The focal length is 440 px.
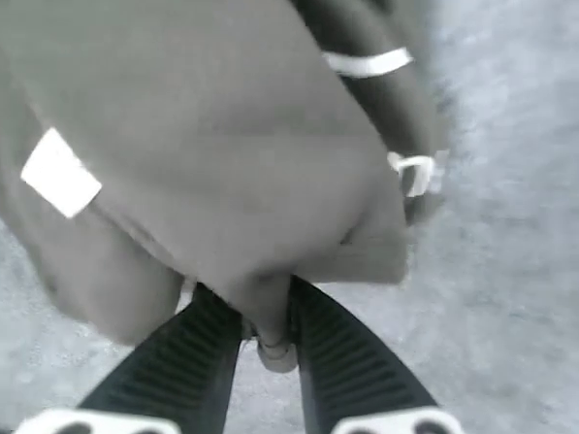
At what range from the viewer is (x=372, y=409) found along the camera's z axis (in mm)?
82

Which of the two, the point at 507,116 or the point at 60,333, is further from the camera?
the point at 60,333

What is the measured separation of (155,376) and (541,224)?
0.133m

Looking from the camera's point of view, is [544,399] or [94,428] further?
[544,399]

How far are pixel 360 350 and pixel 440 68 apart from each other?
0.272 feet

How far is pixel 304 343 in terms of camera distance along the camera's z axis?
105mm

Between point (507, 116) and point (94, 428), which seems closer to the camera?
point (94, 428)

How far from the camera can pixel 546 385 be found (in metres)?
0.189

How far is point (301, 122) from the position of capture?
0.118 m

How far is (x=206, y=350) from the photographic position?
10.0 centimetres

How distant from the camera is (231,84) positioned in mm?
114

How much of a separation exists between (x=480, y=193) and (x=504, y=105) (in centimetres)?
3.0

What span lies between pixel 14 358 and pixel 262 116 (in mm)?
176

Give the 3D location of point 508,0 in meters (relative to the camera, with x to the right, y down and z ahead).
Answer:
(0.059, -0.058, 0.116)

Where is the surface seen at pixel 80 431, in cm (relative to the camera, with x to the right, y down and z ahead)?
(-3.4, 3.5, 7.2)

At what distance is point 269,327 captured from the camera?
0.123 metres

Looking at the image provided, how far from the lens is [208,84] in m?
0.113
